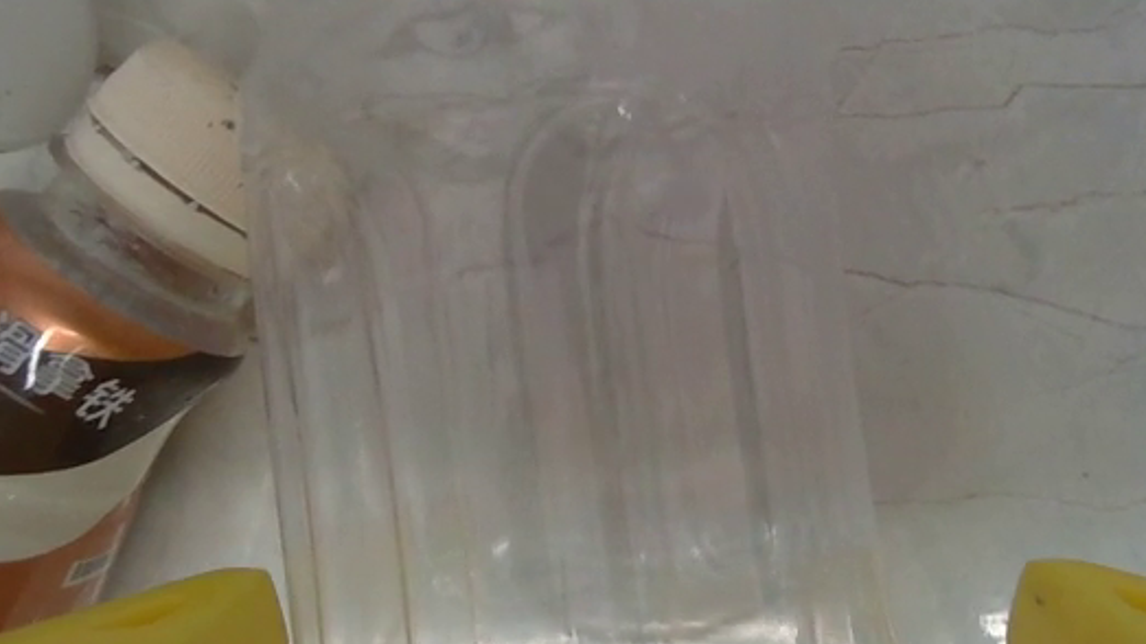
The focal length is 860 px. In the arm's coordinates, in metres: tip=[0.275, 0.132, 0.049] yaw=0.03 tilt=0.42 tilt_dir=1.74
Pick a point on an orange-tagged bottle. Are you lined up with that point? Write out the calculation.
Orange-tagged bottle: pixel (93, 292)
Going straight down, the gripper lands at: (658, 503)
Error right in the image: about -0.065 m
Error up in the image: about 0.035 m
Image right, in the arm's axes = (cos(yaw), sin(yaw)) = (cos(0.03), sin(0.03)) = (1.000, 0.030)
Image up, in the arm's axes = (-sin(yaw), cos(yaw)) = (-0.030, 1.000)
Move = error right * image right + error up * image up = -0.065 * (1.000, 0.030) + 0.035 * (-0.030, 1.000) = (-0.066, 0.033) m
Target = tip + move = (0.275, 0.132) + (-0.066, 0.033) = (0.209, 0.165) m
Length of the move = sqrt((-0.066)^2 + 0.033^2) = 0.074 m
Lined up (within 0.02 m)? 0.074 >= 0.02, so no
